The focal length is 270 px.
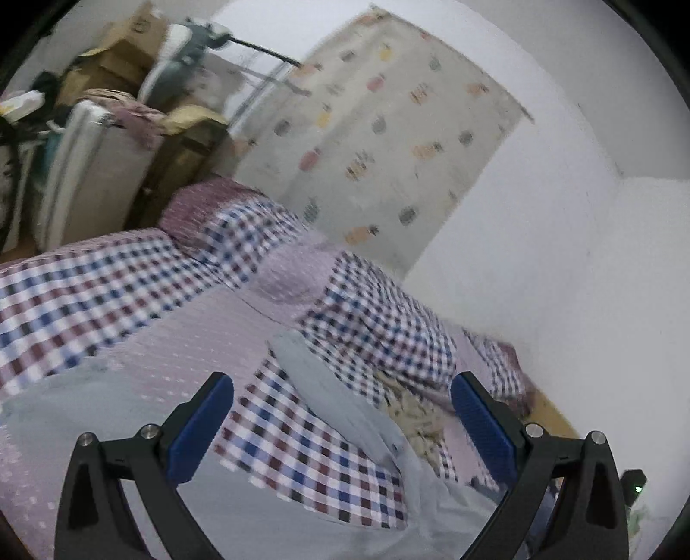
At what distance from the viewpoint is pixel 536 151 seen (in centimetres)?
112.6

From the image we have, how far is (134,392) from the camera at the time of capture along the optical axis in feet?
0.972

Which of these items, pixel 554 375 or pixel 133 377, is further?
pixel 554 375

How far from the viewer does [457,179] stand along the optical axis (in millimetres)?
1234

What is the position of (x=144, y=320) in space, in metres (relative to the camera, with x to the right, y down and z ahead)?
(-0.399, 0.045, 0.431)

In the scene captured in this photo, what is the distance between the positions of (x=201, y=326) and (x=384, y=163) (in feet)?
3.791

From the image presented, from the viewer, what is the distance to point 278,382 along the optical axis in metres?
0.582

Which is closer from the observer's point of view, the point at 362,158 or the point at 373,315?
the point at 373,315

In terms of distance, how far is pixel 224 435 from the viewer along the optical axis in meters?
0.369

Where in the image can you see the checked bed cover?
(86, 293)

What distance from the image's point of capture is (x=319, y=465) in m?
0.442

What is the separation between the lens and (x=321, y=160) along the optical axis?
4.034 feet

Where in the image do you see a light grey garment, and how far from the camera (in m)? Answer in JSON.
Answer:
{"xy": [332, 388], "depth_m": 0.650}

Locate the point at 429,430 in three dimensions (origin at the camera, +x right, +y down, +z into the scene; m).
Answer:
(0.270, 0.402, 0.695)

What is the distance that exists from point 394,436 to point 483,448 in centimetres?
55.2

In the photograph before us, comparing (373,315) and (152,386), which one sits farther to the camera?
(373,315)

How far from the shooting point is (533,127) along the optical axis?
107.5 centimetres

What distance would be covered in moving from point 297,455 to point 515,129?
6.170 feet

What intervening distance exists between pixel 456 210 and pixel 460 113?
589 mm
